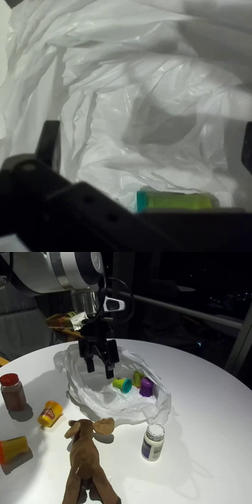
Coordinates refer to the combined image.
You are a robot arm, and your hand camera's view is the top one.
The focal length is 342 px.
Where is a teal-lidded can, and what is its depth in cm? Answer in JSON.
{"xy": [176, 200], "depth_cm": 26.5}
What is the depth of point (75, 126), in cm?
28.3
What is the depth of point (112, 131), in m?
0.280
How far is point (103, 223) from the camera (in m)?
0.083
